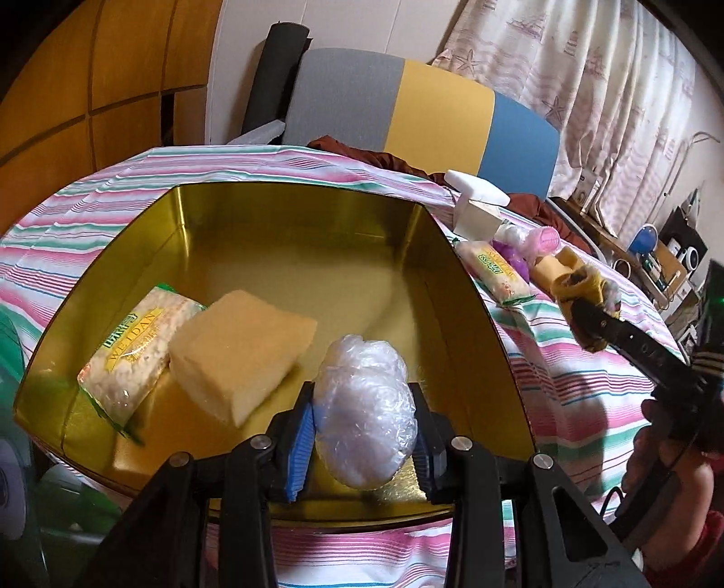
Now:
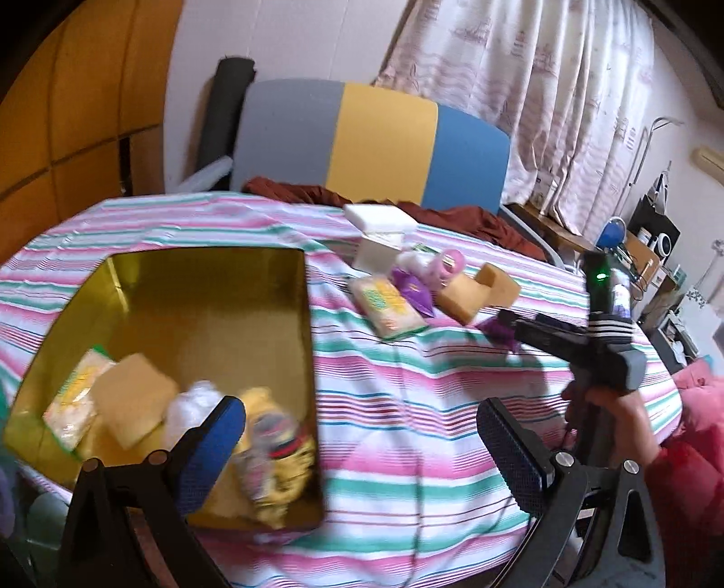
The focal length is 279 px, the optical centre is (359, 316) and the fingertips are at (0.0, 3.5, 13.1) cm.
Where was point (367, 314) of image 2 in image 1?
[480, 277]
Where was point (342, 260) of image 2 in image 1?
[442, 224]
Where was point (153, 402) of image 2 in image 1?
[279, 350]
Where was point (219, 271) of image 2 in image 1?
[312, 217]
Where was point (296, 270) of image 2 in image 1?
[408, 224]
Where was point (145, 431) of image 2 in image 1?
[266, 392]
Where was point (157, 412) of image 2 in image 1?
[284, 362]
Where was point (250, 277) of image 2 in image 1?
[350, 226]
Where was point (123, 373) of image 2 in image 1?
[223, 310]
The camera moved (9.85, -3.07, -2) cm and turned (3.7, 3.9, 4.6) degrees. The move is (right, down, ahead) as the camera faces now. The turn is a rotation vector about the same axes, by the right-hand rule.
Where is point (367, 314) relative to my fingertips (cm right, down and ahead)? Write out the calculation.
Match in image 1: (480, 277)
Lens distortion: too large to triangulate
Depth ~ 30.4 cm
Right of the camera = (x - centre x) * depth / focal length = (367 - 359) * 30.4 / 279 = 0.9 cm
Down from the camera = (y - centre y) * depth / focal length = (314 - 316) * 30.4 / 279 = -0.2 cm
Offset = (right, down, depth) - fingertips = (0.9, -0.2, 30.4) - (0.0, 3.5, 13.1) = (0.9, -3.7, 17.3) cm
Between the fingers? no
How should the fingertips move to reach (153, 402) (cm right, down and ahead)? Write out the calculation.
Match in image 1: (279, 350)
Lens distortion: too large to triangulate
Depth ~ 15.1 cm
Right of the camera ~ -14.7 cm
Down from the camera ~ 6.2 cm
Offset = (right, down, depth) - fingertips = (-14.7, 6.2, 15.1) - (0.0, 3.5, 13.1) = (-14.7, 2.7, 2.0) cm
Between the fingers? no
